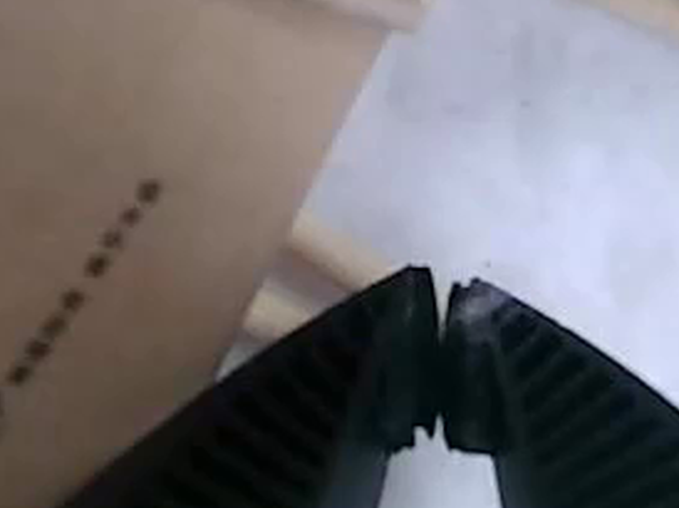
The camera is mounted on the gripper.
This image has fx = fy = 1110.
1. distance from camera to point (566,333)?
119 mm
2. distance from camera to point (291,444)?
107 mm
3. distance from camera to point (402,263)?
136 mm
4. distance from camera to point (652,444)?
101 mm
5. distance from camera to point (486,179)?
135 mm
